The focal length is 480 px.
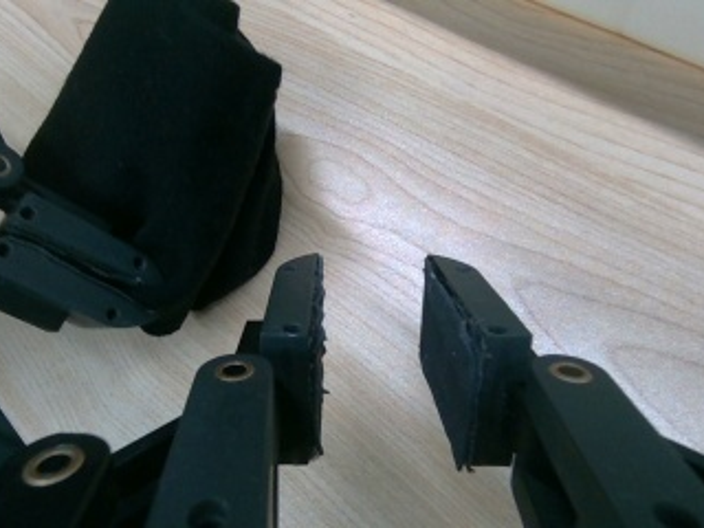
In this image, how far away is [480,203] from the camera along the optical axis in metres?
0.15

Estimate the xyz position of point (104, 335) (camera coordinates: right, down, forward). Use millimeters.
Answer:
(-84, 24, 158)

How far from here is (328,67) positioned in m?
0.18

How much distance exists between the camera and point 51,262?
0.11 meters

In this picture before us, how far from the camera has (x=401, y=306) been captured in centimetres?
14.2

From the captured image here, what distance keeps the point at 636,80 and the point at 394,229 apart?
8.9 cm

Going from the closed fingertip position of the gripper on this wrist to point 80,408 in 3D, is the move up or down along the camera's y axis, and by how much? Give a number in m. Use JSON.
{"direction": "down", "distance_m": 0.040}

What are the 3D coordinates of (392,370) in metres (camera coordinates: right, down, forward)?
(0.011, 0.030, 0.136)

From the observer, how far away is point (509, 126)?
0.16 meters

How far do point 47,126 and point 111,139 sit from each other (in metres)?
0.02

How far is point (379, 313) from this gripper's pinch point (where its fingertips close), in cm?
3.2

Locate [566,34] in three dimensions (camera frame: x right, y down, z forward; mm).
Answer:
(72, -77, 163)

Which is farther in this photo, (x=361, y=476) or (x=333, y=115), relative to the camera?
(x=333, y=115)

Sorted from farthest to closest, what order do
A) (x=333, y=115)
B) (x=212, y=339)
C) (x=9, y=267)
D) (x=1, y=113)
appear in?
(x=1, y=113) → (x=333, y=115) → (x=212, y=339) → (x=9, y=267)

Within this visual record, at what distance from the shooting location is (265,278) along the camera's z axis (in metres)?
0.15

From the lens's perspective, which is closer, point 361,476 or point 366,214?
point 361,476

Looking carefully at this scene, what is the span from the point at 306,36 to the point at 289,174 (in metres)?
0.06

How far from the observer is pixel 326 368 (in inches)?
5.51

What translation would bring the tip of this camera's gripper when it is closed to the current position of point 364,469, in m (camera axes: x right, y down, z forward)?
(-0.001, 0.049, 0.016)

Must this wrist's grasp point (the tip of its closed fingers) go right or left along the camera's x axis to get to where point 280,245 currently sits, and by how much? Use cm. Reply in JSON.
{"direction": "left", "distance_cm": 2.8}

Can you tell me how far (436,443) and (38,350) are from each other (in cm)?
13.7

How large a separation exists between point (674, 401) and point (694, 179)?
6.3cm

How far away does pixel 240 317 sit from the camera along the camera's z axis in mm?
151

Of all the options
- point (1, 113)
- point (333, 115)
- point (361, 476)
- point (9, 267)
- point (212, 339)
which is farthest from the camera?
point (1, 113)

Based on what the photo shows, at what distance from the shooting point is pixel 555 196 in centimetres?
14.5

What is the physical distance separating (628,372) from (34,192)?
156mm
